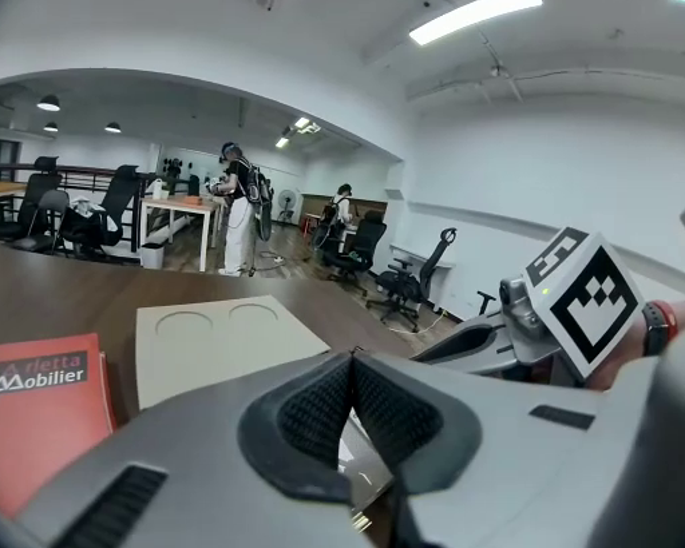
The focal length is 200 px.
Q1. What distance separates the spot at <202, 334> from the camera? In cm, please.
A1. 24 centimetres.

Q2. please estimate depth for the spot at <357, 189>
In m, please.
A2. 4.20 metres.

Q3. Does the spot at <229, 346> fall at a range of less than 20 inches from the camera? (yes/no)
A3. Yes.

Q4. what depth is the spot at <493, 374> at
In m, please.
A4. 0.12 metres.

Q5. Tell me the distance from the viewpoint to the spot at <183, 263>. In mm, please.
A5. 2046 millimetres.

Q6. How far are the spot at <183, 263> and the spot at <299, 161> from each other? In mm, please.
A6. 4025 millimetres.

